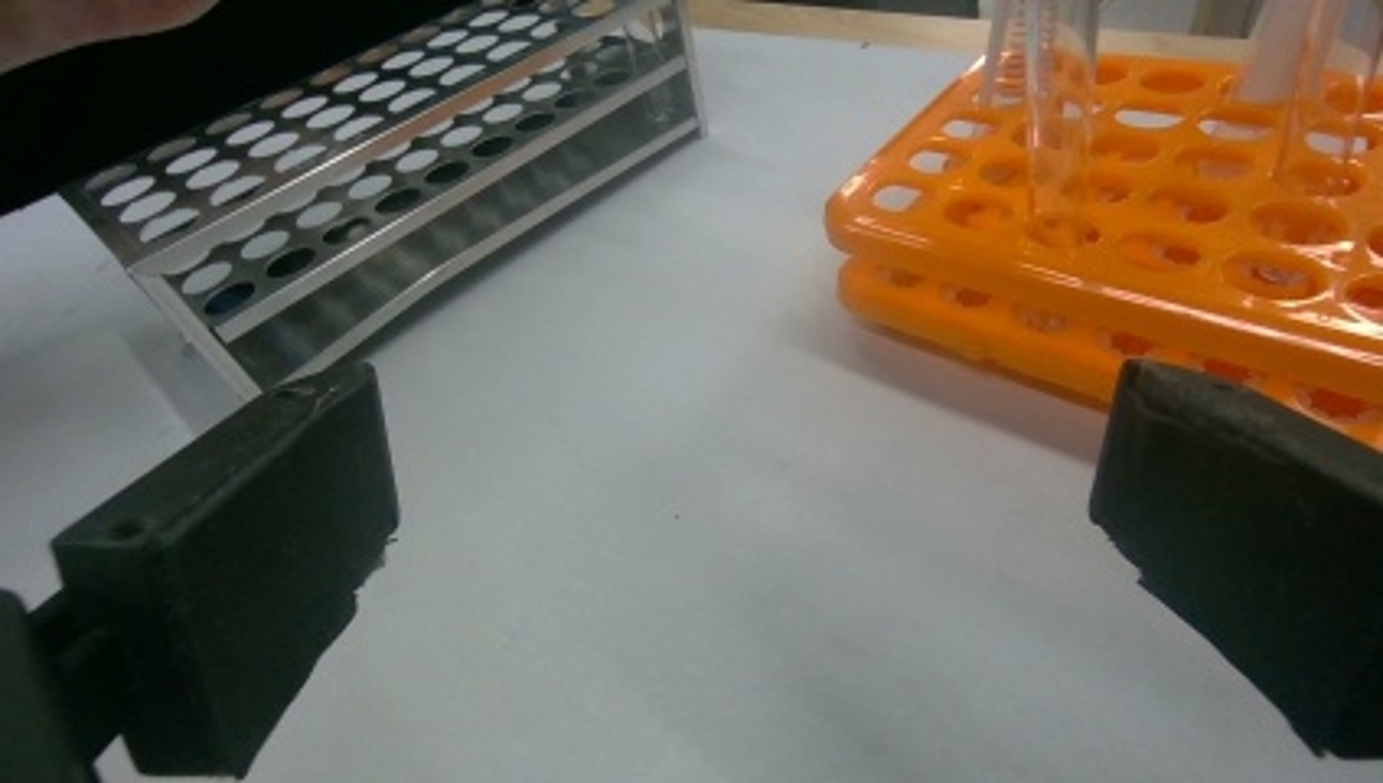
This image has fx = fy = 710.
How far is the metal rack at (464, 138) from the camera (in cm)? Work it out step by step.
Physical size ≈ 23.8 cm
Opposite edges: (152, 295), (690, 52)
Apparent size = sqrt((690 - 152)^2 + (295 - 52)^2) = 590 px
Depth = focal length * physical size / apparent size = 710 * 23.8 / 590 = 28.6 cm
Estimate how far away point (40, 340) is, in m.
0.339
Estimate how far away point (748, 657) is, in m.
0.168
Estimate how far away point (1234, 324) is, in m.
0.152
